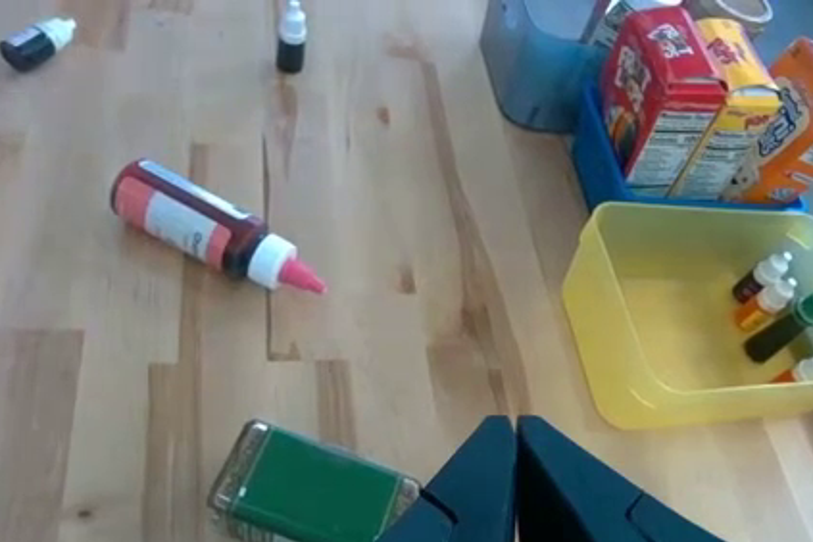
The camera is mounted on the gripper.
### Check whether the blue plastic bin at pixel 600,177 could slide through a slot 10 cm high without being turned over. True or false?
true

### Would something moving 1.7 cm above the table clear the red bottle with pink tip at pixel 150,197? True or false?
false

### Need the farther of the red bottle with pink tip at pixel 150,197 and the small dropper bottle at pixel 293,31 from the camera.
the small dropper bottle

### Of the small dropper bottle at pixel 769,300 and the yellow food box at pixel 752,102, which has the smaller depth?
the yellow food box

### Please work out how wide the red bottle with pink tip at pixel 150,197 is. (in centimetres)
about 3.3 cm

